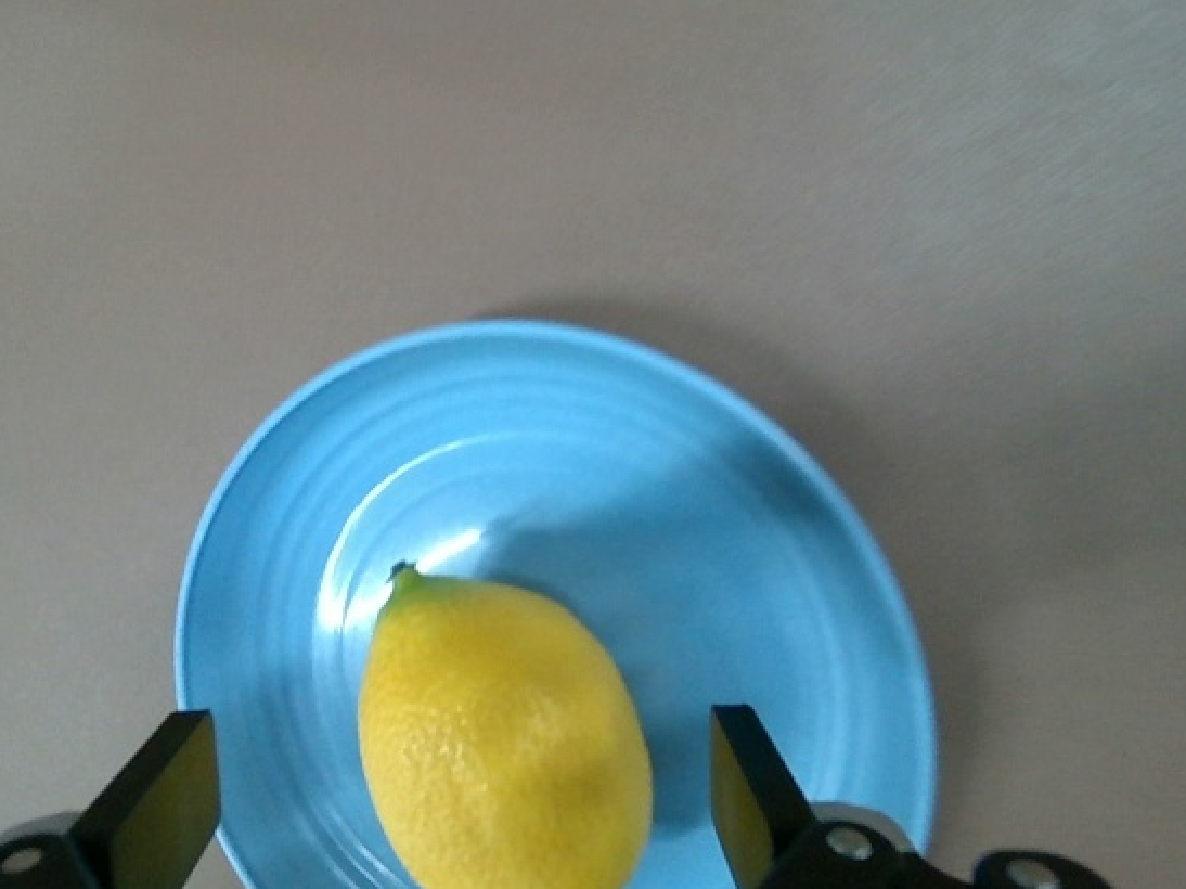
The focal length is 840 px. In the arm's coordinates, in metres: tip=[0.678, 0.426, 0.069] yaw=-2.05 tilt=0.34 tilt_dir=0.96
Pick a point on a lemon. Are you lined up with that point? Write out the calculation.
Lemon: pixel (506, 746)
Spot straight below the gripper: (475, 708)
Offset right in the image ≈ 0.007 m
Offset up in the image ≈ -0.007 m
Image right, in the arm's axes = (cos(yaw), sin(yaw)) = (cos(-2.05), sin(-2.05)) = (-0.461, -0.887)
Image up, in the arm's axes = (-sin(yaw), cos(yaw)) = (0.887, -0.461)
Move = offset right × image right + offset up × image up = 0.007 × (-0.461, -0.887) + (-0.007) × (0.887, -0.461) = (-0.009, -0.003) m
New position = tip + move = (0.678, 0.426) + (-0.009, -0.003) = (0.669, 0.423) m
Distance to move = √((-0.009)² + (-0.003)²) = 0.009 m
Lined up (within 0.02 m)? 0.009 < 0.02, so yes
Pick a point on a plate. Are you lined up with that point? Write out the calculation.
Plate: pixel (755, 543)
Spot straight below the gripper: (475, 708)
Offset right in the image ≈ 0.052 m
Offset up in the image ≈ 0.026 m
Image right, in the arm's axes = (cos(yaw), sin(yaw)) = (cos(-2.05), sin(-2.05)) = (-0.461, -0.887)
Image up, in the arm's axes = (-sin(yaw), cos(yaw)) = (0.887, -0.461)
Move = offset right × image right + offset up × image up = 0.052 × (-0.461, -0.887) + 0.026 × (0.887, -0.461) = (-0.001, -0.058) m
New position = tip + move = (0.678, 0.426) + (-0.001, -0.058) = (0.677, 0.368) m
Distance to move = √((-0.001)² + (-0.058)²) = 0.058 m
Lined up (within 0.02 m)? 0.058 ≥ 0.02, so no
